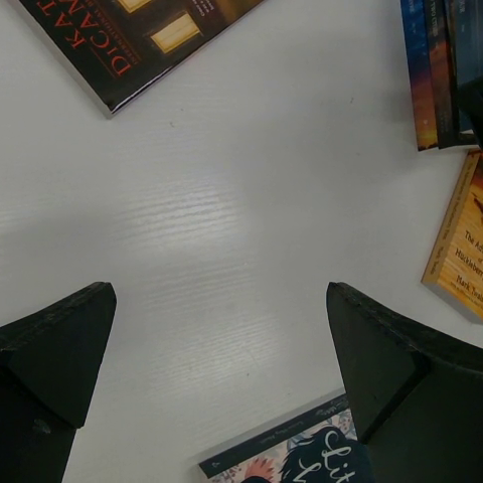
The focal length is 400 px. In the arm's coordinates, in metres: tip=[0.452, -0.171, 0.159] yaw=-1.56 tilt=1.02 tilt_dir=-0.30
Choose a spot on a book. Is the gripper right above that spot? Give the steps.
Book: pixel (469, 262)
Going straight down, the gripper lands at: (135, 281)
Offset right in the image ≈ 0.352 m
Offset up in the image ≈ 0.016 m
Image right, in the arm's axes = (cos(yaw), sin(yaw)) = (cos(-1.56), sin(-1.56)) = (0.011, -1.000)
Image up, in the arm's axes = (-sin(yaw), cos(yaw)) = (1.000, 0.011)
Move = offset right × image right + offset up × image up = 0.352 × (0.011, -1.000) + 0.016 × (1.000, 0.011) = (0.020, -0.352) m
Target = tip + move = (0.452, -0.171) + (0.020, -0.352) = (0.472, -0.523) m
Distance to move = √(0.020² + (-0.352)²) = 0.353 m
Lined up (within 0.02 m)? 0.353 ≥ 0.02, so no
